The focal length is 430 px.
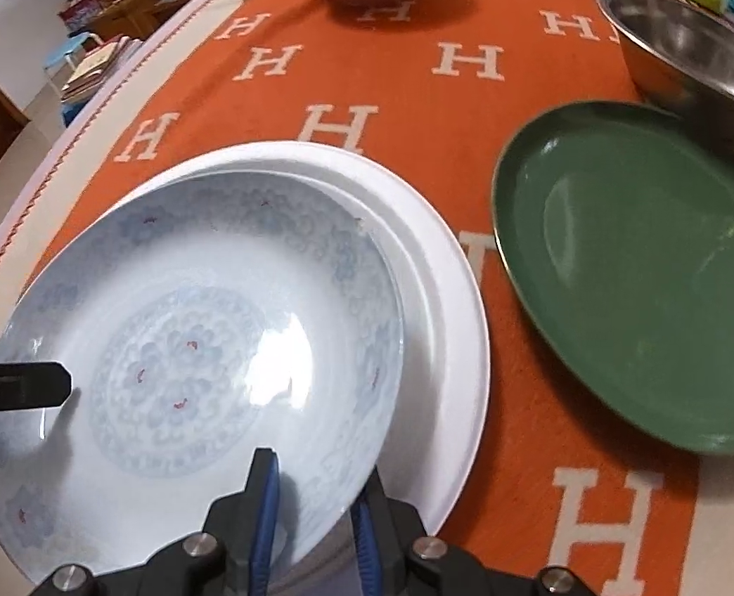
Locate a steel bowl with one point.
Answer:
[698,51]

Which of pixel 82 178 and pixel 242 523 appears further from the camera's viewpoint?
pixel 82 178

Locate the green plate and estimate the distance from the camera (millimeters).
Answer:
(663,283), 149 millimeters

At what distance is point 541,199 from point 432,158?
6.0 centimetres

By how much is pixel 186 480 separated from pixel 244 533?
0.211 feet

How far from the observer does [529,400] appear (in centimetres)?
14.4

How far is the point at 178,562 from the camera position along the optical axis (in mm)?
62

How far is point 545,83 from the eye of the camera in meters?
0.231

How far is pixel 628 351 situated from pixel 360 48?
26.4cm

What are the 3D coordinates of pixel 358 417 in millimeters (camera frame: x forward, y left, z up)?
(121, 2, -34)

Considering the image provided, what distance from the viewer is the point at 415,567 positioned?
0.070 metres

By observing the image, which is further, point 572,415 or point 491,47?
point 491,47

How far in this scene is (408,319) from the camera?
0.145m

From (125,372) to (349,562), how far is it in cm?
11.3

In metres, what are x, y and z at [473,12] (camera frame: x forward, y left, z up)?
(0.291, -0.093, 0.236)

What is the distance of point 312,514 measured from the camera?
103 mm

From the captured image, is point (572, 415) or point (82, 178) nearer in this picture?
point (572, 415)

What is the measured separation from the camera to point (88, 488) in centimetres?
12.5

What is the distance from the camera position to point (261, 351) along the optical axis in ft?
0.488
